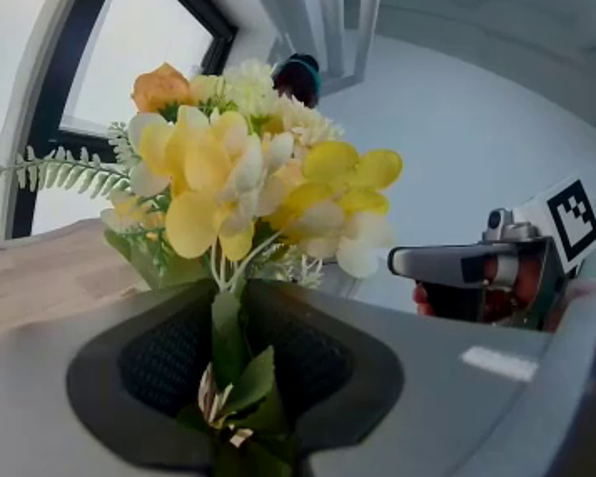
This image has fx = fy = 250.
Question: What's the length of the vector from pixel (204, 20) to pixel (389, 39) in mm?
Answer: 1817 mm.

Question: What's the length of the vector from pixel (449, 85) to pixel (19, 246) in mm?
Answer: 2830 mm.

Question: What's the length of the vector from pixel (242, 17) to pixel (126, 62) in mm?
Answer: 716 mm.

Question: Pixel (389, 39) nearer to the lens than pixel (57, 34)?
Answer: No.

